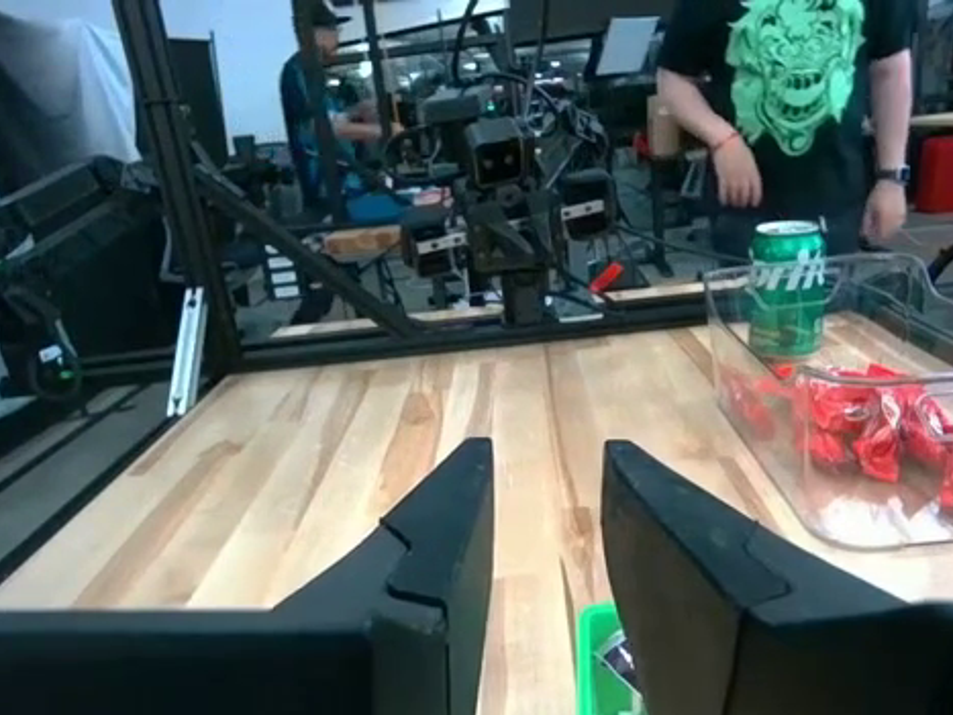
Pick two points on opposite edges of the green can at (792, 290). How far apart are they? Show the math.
True span ≈ 6.0 cm
Edges: (754, 290), (823, 290)
Span in the image = 823 - 754 = 69 px
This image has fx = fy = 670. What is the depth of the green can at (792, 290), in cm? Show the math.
Distance = focal length · true span / span in the image = 670 · 6.0 / 69 = 58.3 cm
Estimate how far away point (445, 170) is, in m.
0.613
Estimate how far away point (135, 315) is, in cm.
379.2
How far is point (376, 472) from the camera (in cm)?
51.5
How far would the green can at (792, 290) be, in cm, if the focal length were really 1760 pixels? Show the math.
Distance = focal length · true span / span in the image = 1760 · 6.0 / 69 = 153.0 cm
